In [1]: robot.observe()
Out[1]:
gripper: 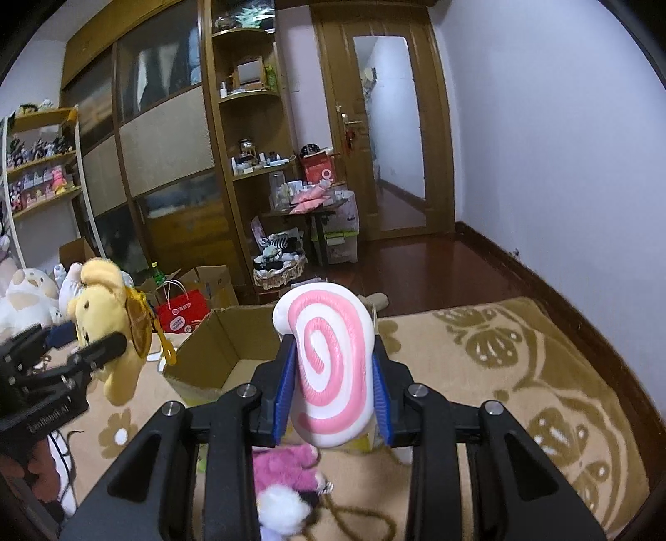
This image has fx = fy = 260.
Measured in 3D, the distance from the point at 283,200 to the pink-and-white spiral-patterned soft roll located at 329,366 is 1.3 m.
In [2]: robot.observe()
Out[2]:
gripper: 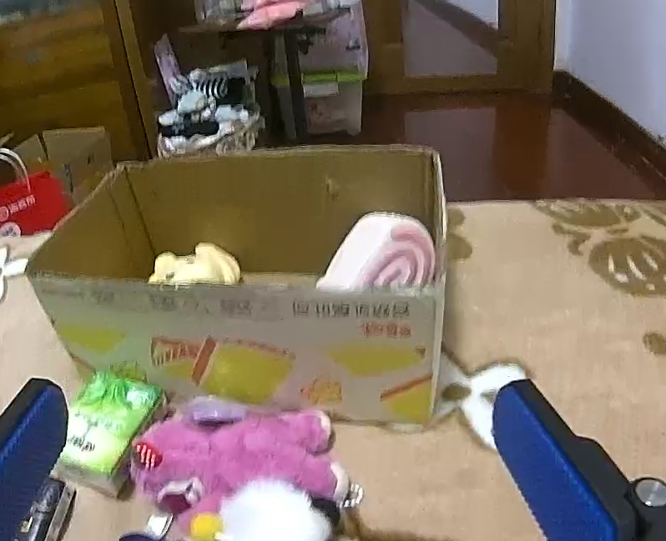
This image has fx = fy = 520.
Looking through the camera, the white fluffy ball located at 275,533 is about 0.2 m away.
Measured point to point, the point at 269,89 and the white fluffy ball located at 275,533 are 1.5 m apart.
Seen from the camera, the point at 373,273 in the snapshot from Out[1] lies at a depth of 1.6 m.
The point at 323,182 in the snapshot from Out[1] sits 1.6 m from the camera.
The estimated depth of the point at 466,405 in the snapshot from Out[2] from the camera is 0.3 m.
